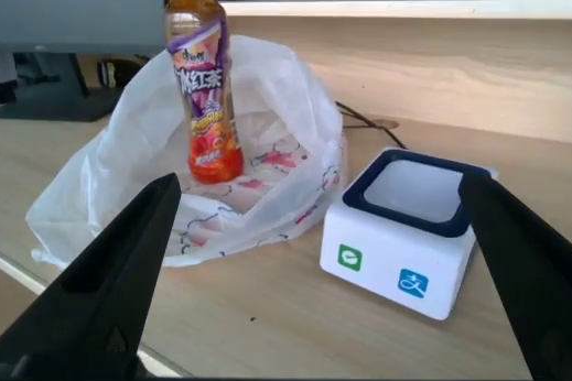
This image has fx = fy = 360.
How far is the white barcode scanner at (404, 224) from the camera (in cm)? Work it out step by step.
Actual size ≈ 9.8 cm
Endpoints: (334, 201), (473, 248)
Apparent size = √((473 − 334)² + (248 − 201)²) = 147 px
Depth = focal length × actual size ÷ apparent size = 360 × 9.8 ÷ 147 = 24.0 cm
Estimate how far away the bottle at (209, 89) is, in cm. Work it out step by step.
Actual size ≈ 5.1 cm
Endpoints: (180, 93), (230, 87)
Apparent size = √((230 − 180)² + (93 − 87)²) = 50 px
Depth = focal length × actual size ÷ apparent size = 360 × 5.1 ÷ 50 = 36.7 cm
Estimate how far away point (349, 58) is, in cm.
58.0
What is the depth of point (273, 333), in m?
0.244
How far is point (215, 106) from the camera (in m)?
0.376
